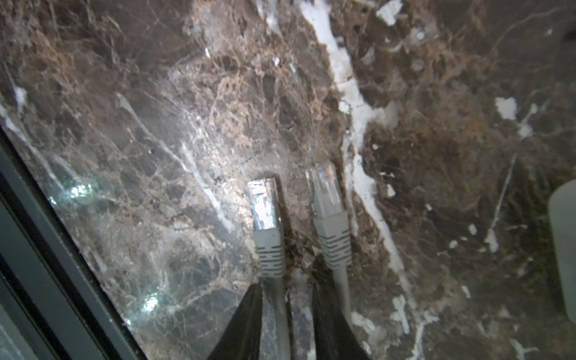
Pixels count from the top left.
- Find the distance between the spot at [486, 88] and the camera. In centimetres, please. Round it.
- 9 centimetres.
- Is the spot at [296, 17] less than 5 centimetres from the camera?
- No.
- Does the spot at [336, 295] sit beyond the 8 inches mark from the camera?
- No.
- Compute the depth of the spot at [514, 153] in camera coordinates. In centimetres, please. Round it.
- 9 centimetres.
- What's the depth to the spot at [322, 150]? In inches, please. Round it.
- 4 inches.
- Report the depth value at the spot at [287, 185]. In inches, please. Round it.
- 4 inches.
